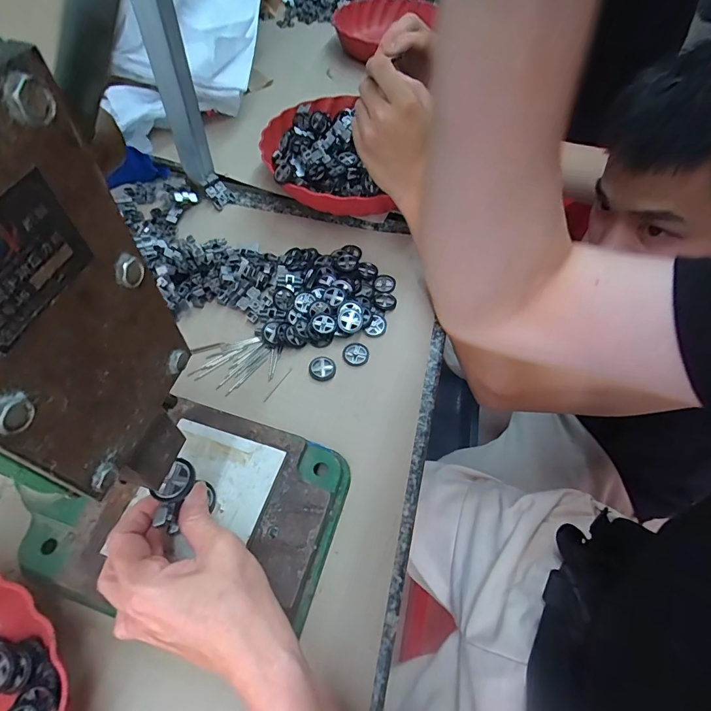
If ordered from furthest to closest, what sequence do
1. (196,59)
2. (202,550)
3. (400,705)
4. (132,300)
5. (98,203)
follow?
(196,59) → (400,705) → (202,550) → (132,300) → (98,203)

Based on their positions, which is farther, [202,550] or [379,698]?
[379,698]

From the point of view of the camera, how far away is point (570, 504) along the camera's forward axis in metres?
0.49

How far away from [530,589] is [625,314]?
1.020ft

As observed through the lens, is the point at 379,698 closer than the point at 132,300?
No

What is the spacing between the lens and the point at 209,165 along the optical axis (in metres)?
0.55

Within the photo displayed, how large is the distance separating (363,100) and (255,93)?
379mm

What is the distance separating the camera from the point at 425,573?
52.8 centimetres

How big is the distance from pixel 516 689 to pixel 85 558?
363mm

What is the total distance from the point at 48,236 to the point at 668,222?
1.553 feet

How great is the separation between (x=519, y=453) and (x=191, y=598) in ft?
2.27

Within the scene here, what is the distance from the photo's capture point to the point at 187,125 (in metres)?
0.50

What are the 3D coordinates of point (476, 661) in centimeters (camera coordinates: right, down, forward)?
(11.3, 28.5, 38.8)

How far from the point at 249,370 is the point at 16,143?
0.34m

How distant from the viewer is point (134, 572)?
0.23 meters

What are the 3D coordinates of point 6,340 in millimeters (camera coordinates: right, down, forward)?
(-92, -4, 110)

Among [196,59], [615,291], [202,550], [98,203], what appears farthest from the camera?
[196,59]

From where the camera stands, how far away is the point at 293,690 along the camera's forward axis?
8.67 inches

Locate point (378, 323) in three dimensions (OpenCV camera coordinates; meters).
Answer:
(0.026, -0.036, 0.460)

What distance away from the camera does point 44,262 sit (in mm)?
115

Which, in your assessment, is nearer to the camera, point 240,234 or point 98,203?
point 98,203

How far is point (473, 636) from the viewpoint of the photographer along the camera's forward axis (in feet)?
1.34

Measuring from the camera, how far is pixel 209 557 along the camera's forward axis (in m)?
0.24
